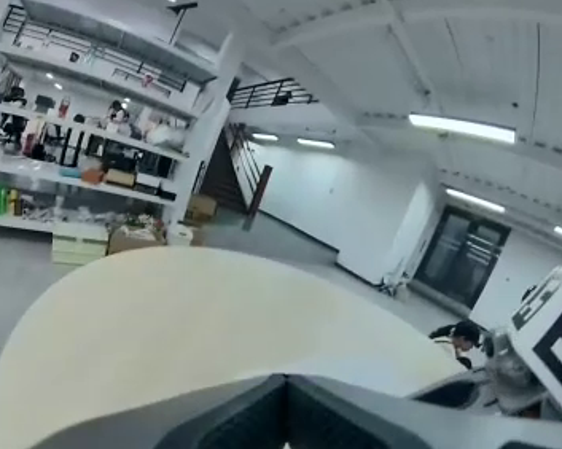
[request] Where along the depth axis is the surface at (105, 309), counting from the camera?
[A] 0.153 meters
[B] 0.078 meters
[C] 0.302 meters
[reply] C
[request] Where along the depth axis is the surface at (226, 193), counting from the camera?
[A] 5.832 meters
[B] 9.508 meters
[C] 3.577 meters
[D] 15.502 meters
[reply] A
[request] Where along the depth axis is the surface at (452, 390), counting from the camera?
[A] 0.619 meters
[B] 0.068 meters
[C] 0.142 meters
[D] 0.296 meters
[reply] C
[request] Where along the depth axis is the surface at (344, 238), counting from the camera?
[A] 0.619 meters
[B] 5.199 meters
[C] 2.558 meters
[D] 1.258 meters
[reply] B
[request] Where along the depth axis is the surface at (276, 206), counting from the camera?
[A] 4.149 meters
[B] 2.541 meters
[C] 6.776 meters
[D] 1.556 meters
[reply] C
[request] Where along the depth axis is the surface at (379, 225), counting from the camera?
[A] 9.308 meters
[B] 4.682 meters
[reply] B
